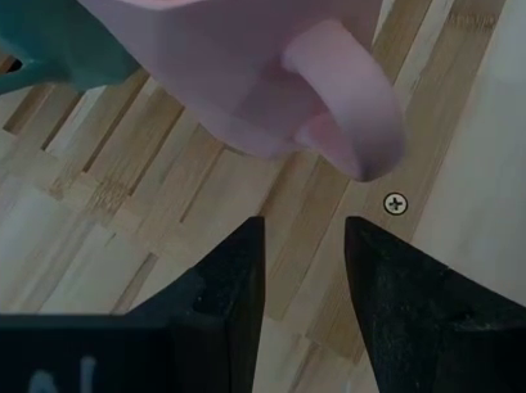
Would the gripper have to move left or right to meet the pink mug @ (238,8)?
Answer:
left
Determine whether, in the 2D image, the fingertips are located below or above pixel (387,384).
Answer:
above
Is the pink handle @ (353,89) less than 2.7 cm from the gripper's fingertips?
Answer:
no
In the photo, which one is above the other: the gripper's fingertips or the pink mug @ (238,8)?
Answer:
the pink mug @ (238,8)
